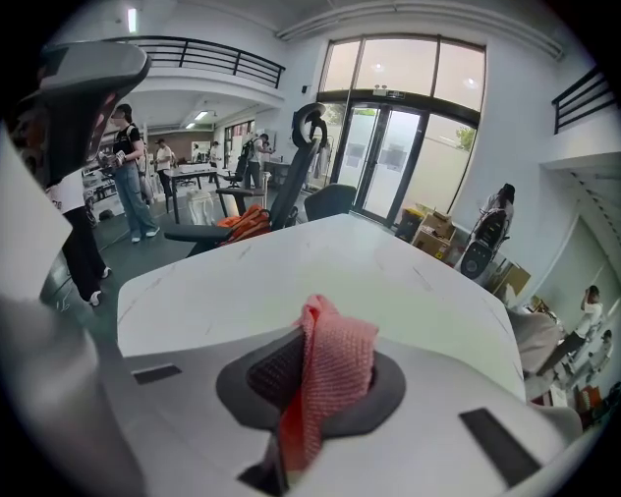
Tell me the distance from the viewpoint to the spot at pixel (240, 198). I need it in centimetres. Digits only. 92.2
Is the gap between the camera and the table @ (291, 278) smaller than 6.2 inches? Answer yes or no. no
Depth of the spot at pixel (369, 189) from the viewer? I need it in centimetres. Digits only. 303.9
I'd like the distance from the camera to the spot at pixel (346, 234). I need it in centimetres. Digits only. 44.7
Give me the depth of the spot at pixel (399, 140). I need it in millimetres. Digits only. 2285
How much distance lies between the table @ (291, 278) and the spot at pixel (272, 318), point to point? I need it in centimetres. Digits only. 8.4
